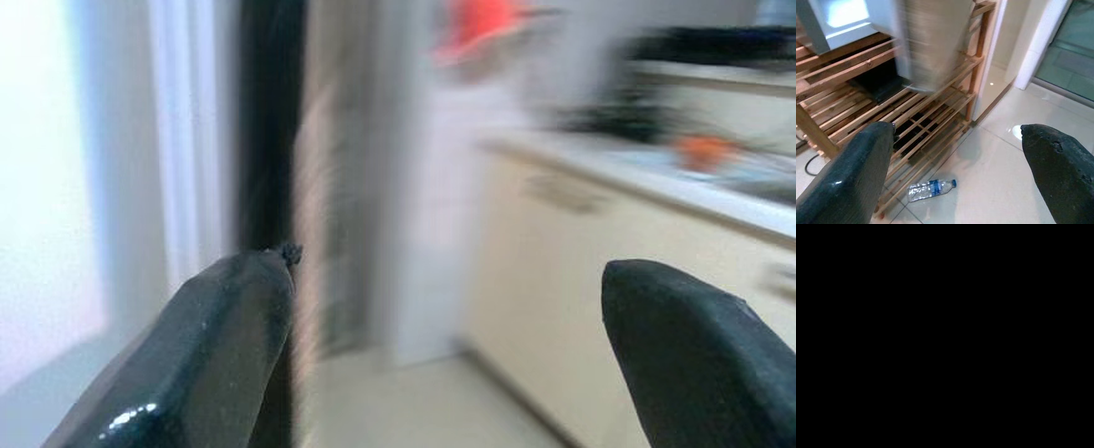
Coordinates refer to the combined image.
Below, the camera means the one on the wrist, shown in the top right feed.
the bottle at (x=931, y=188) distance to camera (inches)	30.4
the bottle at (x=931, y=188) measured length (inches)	8.4
